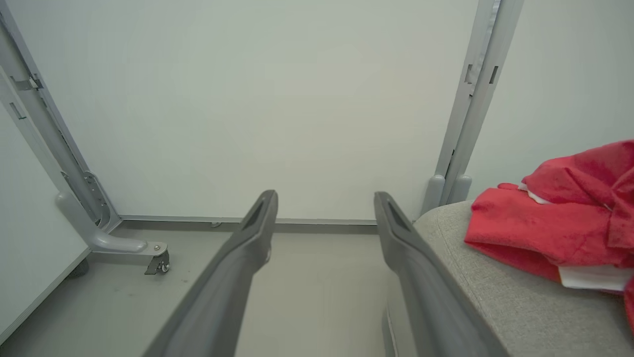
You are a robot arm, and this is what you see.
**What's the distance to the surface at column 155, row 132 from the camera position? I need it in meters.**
The camera is 0.607 m from the surface at column 155, row 132.

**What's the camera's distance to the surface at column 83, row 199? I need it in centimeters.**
Close to 68.0 cm.

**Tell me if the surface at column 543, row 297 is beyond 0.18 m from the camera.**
yes

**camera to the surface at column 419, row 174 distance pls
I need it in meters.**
It's 0.638 m away.

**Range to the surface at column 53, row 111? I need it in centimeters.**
Approximately 57.5 cm.

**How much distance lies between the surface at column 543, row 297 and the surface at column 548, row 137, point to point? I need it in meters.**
I get 0.528 m.

